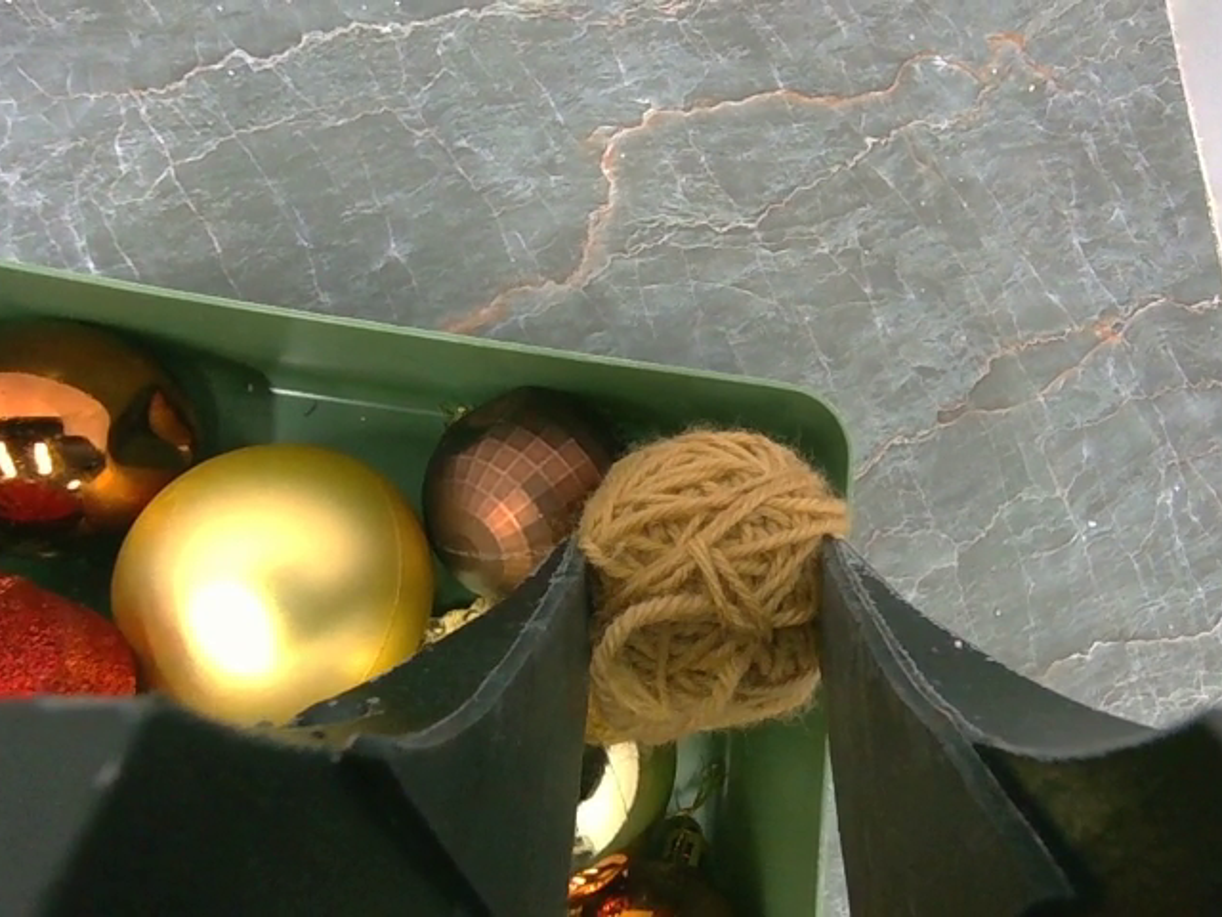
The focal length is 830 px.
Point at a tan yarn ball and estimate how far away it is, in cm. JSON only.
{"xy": [711, 516], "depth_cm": 13.7}
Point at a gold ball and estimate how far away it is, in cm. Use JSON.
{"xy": [272, 572], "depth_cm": 14.6}
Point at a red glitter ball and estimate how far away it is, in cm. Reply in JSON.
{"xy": [8, 640], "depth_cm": 12.2}
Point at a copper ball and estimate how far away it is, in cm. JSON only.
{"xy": [54, 421], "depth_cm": 15.0}
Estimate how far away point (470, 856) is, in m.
0.07
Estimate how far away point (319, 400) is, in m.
0.20
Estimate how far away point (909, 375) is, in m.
0.24
